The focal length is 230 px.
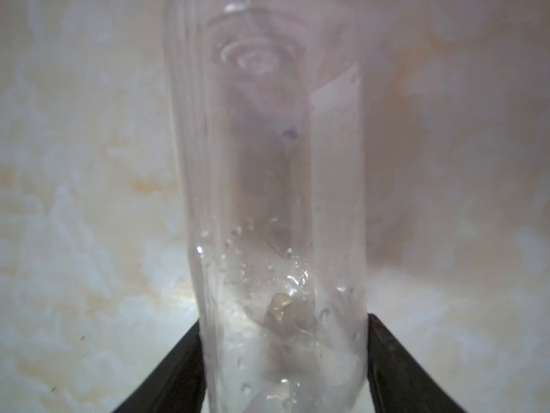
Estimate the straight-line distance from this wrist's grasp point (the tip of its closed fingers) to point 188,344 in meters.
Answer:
0.036

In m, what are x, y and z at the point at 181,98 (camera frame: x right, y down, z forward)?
(-0.048, -0.052, 0.119)

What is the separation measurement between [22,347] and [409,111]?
25.7 centimetres

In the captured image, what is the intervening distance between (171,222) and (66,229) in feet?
0.199

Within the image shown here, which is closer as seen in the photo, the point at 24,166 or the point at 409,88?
the point at 409,88

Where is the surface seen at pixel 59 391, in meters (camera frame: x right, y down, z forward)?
(-0.133, 0.107, 0.154)

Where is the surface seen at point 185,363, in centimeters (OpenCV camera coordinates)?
(-2.8, 4.6, 7.5)

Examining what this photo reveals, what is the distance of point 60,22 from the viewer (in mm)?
119

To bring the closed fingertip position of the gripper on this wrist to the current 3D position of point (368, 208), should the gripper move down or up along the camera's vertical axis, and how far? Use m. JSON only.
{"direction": "up", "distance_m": 0.046}

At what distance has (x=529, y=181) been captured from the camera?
11.2 centimetres

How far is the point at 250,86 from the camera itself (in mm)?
114

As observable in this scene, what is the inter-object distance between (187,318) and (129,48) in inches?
5.50

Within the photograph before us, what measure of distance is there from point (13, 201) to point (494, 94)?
261 mm

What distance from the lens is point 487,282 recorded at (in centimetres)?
12.1

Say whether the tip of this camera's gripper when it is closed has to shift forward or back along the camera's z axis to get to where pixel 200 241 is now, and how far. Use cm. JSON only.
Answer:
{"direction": "forward", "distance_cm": 3.3}

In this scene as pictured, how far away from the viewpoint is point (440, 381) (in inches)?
5.21

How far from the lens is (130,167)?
128 mm

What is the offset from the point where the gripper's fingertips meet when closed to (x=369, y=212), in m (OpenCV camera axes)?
(0.047, -0.044, 0.024)

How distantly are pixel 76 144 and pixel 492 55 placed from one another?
0.217m

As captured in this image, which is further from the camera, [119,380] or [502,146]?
[119,380]

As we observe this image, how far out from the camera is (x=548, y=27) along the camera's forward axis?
100mm

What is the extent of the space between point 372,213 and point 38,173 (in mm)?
184

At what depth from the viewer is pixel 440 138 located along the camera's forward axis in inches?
4.41

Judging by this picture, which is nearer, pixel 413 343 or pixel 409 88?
pixel 409 88

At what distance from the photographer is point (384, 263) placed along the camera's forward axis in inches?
4.90
